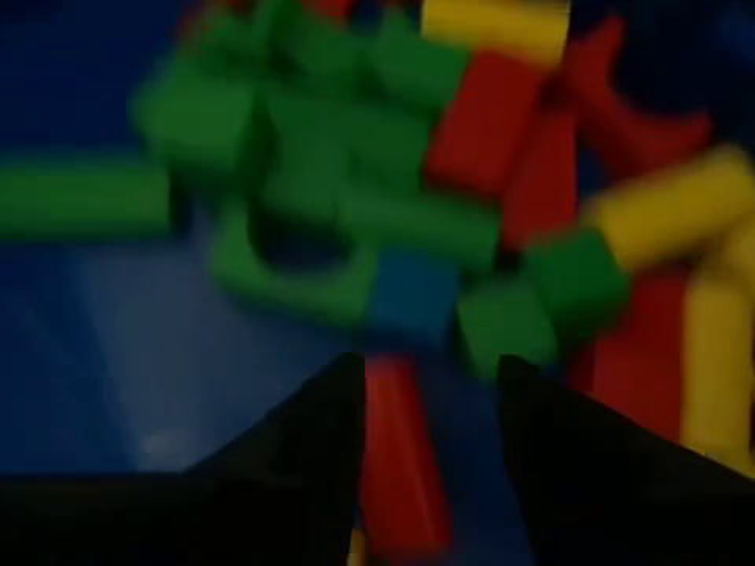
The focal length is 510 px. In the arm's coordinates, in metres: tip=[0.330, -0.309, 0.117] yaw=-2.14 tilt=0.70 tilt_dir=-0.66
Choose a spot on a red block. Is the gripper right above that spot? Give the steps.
Red block: pixel (401, 458)
Spot straight below the gripper: (402, 401)
Gap right in the image ≈ 0.000 m
Gap up in the image ≈ -0.017 m
Image right, in the arm's axes = (cos(yaw), sin(yaw)) = (cos(-2.14), sin(-2.14)) = (-0.539, -0.842)
Image up, in the arm's axes = (-sin(yaw), cos(yaw)) = (0.842, -0.539)
Move = gap right · image right + gap up · image up = 0.000 · (-0.539, -0.842) + (-0.017) · (0.842, -0.539) = (-0.014, 0.009) m
New position = tip + move = (0.330, -0.309) + (-0.014, 0.009) = (0.316, -0.300) m
Distance to move = √((-0.014)² + 0.009²) = 0.017 m
Lined up (within 0.02 m)? 0.017 < 0.02, so yes
